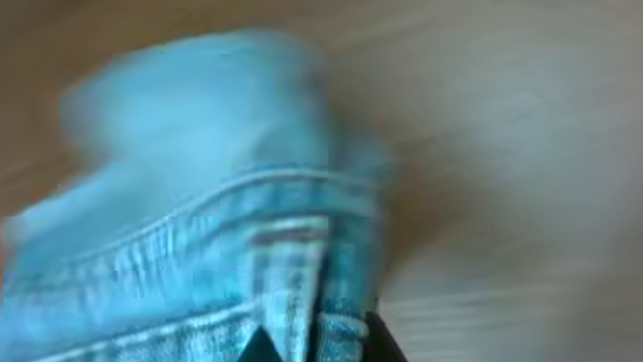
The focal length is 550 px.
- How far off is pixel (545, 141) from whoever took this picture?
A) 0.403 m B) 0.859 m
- A
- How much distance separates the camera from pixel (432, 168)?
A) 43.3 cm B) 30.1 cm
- A
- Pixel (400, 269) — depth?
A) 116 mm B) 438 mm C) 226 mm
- B
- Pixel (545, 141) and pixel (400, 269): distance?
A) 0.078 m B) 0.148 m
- B
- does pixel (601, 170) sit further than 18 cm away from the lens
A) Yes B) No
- A
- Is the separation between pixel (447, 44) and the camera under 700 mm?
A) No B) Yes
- B
